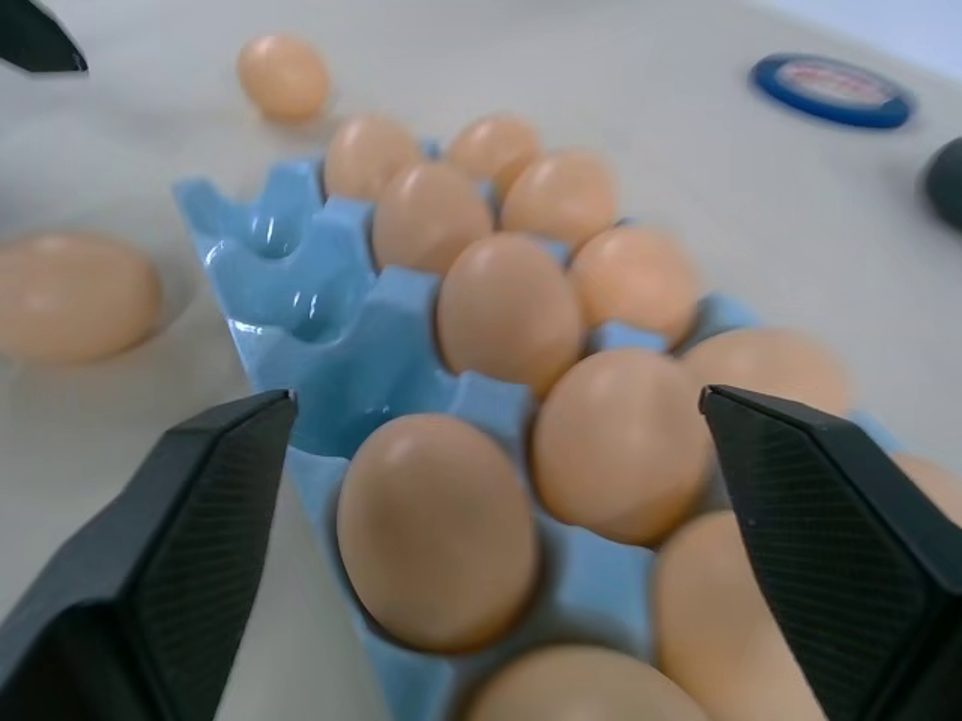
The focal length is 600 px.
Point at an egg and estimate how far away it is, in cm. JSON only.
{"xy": [436, 524], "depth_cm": 11.2}
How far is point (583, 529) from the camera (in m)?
0.127
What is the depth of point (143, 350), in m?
0.196
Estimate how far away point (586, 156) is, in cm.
21.7
